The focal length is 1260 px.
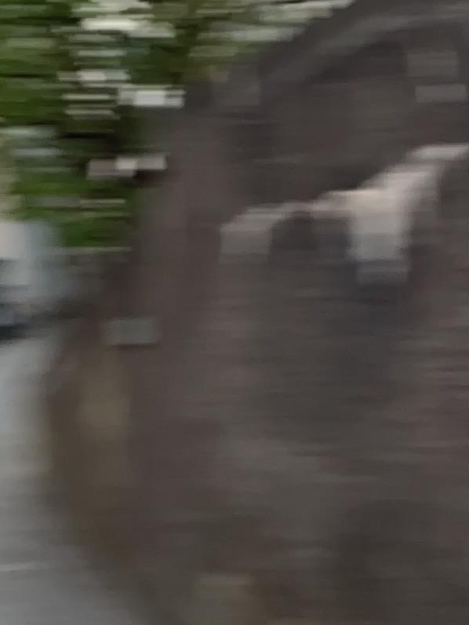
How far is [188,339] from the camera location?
4438mm

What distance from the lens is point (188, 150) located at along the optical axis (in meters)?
4.40

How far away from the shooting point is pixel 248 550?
414cm

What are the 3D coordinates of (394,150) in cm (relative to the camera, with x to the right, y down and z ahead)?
(44, -44, 343)

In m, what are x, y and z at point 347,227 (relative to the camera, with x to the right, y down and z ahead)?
(0.33, -0.25, 3.63)

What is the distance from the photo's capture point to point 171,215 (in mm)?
4524

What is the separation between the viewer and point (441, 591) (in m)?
3.28

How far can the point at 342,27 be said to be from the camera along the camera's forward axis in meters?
3.61

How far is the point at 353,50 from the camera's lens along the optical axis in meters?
3.57

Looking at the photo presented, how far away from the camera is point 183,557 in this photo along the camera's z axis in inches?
181

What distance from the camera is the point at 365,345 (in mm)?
3568

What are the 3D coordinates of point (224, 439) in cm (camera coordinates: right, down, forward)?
(-3, 42, 426)
